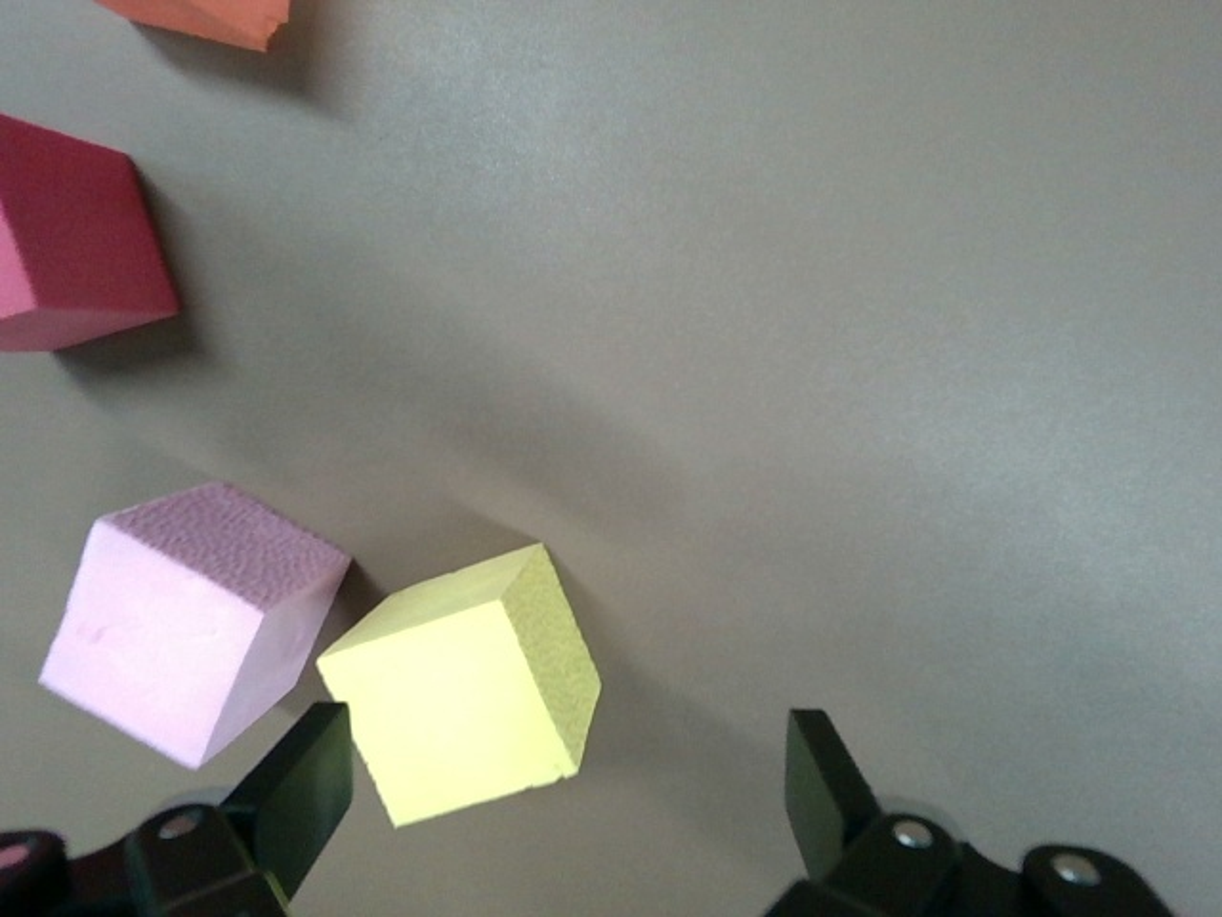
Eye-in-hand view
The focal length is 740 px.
Q: Not the length, the width: how wide is the pink block at column 201, row 597 (m)? Digits only.
A: 0.087
Q: Give the depth of the yellow block at column 464, row 677 relative to the camera. Use m. Digits only.
A: 0.220
